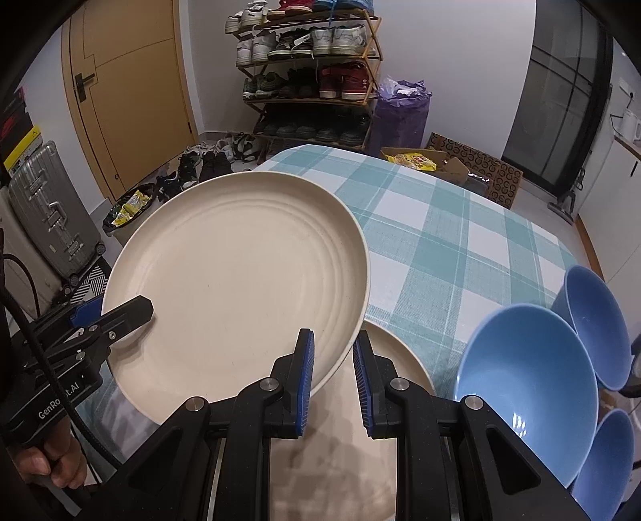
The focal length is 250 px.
Is there a cardboard box in this image? -> Yes.
between pixel [476, 372] and pixel [293, 289] which is further from camera -> Pixel [476, 372] is further.
Would you say the table at pixel [461, 241] lies more than 60 cm from where the camera is? -> No.
